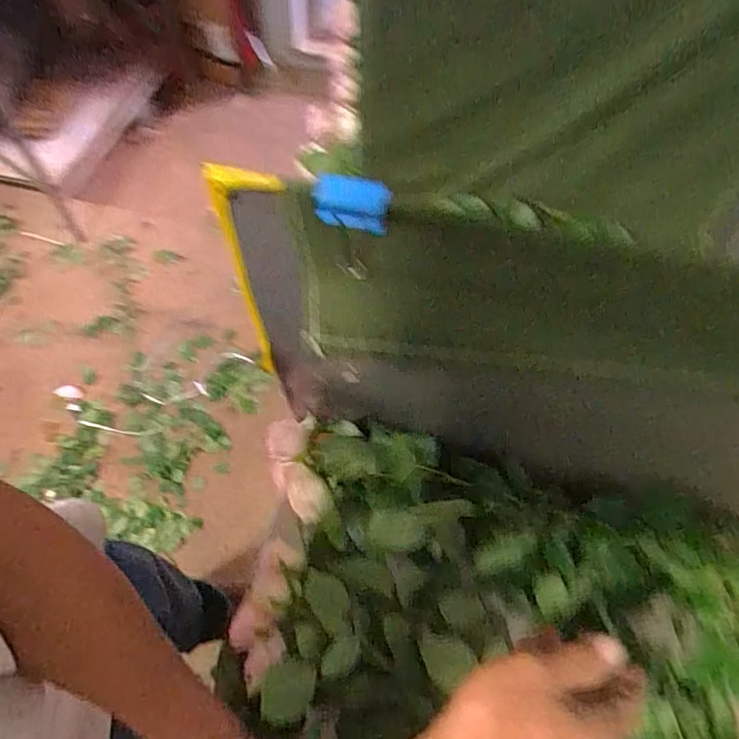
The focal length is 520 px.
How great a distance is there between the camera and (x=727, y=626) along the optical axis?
0.510 metres

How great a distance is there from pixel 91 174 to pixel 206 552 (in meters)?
1.103

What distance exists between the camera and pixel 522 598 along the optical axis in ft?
1.691

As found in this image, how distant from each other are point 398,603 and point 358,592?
3.9cm

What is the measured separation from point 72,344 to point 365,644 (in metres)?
1.219

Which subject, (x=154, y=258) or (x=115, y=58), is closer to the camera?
(x=115, y=58)

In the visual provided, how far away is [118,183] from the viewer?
151.1cm

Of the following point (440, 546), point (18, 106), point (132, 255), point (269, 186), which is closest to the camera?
point (269, 186)

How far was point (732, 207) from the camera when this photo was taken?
567 mm

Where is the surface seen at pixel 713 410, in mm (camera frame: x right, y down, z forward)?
(307, 37, 468)

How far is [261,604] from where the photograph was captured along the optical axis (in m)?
0.487

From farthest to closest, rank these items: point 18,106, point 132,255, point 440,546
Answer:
point 132,255 > point 18,106 > point 440,546

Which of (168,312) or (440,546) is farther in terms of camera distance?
(168,312)

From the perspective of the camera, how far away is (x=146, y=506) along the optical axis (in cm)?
124.3

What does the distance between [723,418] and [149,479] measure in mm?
1185

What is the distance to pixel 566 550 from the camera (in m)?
0.512

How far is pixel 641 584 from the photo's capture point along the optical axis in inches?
20.39

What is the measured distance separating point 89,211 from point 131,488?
0.765 meters

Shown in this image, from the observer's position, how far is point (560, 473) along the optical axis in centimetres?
49.4

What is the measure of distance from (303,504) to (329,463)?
0.045 m

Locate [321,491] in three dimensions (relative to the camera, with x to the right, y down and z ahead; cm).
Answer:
(-4.6, 11.8, 51.0)

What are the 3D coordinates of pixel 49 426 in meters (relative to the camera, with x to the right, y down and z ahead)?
(-0.777, 0.139, 1.273)

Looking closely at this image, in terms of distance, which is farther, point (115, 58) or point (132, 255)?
point (132, 255)
